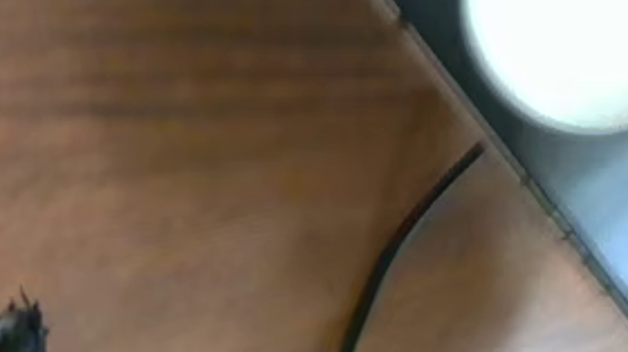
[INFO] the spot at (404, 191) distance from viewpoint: 0.253 meters
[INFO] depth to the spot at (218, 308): 0.215 meters
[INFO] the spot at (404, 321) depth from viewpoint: 0.250 meters
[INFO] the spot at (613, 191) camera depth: 0.150 meters
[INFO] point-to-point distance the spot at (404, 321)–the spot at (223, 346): 0.066 meters
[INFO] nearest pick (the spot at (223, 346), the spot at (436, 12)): the spot at (436, 12)
